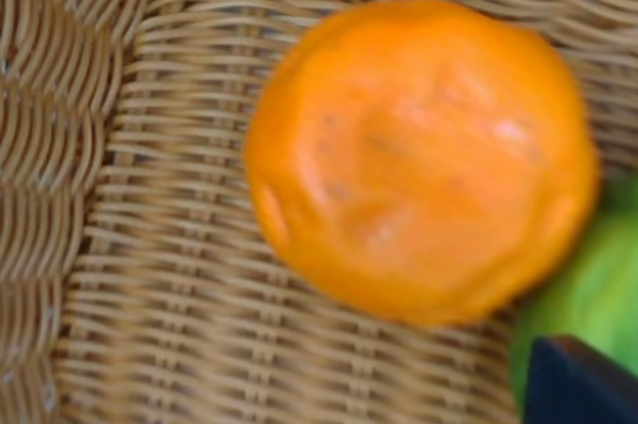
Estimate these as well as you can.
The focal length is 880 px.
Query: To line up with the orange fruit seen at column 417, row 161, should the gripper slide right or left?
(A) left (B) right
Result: B
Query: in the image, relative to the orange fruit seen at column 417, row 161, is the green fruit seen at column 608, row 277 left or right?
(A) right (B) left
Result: A
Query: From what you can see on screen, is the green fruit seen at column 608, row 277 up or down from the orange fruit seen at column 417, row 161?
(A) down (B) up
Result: A
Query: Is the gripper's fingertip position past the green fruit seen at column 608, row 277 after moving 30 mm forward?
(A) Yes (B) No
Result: B
